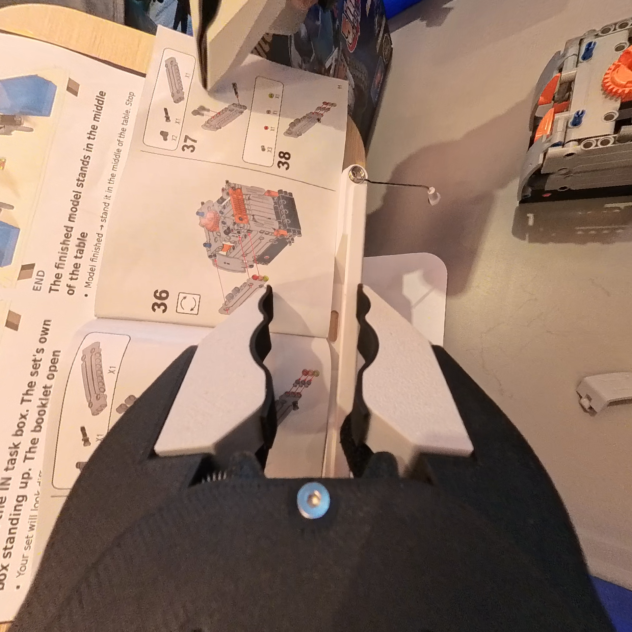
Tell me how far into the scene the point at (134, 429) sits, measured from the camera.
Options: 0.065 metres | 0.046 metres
0.065 metres
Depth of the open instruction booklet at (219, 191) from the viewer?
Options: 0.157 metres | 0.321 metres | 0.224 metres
0.157 metres
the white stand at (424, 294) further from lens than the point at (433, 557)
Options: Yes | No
Yes
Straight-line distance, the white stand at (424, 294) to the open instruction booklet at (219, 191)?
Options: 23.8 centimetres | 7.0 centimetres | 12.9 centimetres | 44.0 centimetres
23.8 centimetres
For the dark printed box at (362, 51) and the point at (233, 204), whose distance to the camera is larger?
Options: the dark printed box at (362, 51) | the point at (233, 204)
the dark printed box at (362, 51)
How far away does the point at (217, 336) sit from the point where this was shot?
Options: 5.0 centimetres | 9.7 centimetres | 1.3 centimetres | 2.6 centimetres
9.7 centimetres
